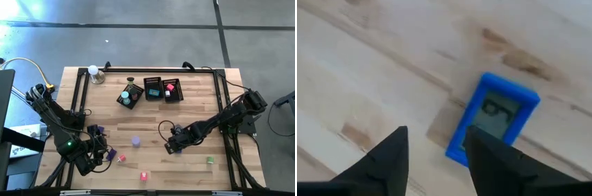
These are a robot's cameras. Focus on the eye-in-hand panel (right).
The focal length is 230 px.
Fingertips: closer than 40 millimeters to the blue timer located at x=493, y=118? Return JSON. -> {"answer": false}
